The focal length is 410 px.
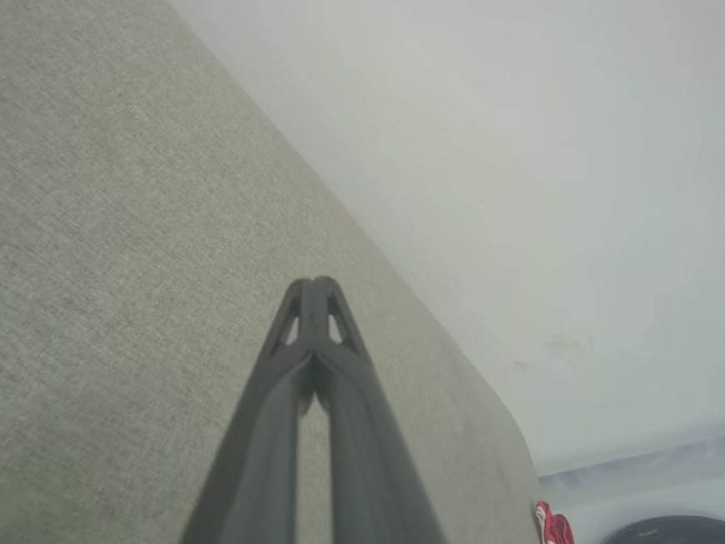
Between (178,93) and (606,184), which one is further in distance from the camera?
(606,184)

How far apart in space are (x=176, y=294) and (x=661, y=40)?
673mm

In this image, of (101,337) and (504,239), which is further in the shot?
(504,239)

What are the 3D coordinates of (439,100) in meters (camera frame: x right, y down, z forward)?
(0.114, -0.253, 0.600)

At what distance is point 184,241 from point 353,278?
0.580ft

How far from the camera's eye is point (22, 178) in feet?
0.523

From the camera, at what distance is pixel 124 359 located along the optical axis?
169 millimetres

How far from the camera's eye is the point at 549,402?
3.398 ft

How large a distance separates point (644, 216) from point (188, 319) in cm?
76.1

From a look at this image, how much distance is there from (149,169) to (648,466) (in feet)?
4.557

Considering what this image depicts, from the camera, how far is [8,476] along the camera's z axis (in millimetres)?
125

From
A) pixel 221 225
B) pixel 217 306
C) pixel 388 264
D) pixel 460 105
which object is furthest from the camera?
pixel 460 105

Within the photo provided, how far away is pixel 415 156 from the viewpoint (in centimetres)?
65.4

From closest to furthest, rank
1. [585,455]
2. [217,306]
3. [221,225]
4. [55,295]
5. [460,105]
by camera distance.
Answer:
[55,295]
[217,306]
[221,225]
[460,105]
[585,455]

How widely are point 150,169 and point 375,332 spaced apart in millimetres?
220

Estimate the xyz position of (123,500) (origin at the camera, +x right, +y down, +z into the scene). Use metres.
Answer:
(-0.092, 0.088, 0.151)

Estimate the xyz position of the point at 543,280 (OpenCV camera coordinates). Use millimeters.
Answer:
(345, 16, 801)

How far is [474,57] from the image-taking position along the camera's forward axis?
22.10 inches

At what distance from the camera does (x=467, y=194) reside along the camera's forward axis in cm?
69.3

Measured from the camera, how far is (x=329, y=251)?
1.166 ft

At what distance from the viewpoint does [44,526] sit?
5.05 inches

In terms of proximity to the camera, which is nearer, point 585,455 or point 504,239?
point 504,239

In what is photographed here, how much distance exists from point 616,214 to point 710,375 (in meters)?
0.532
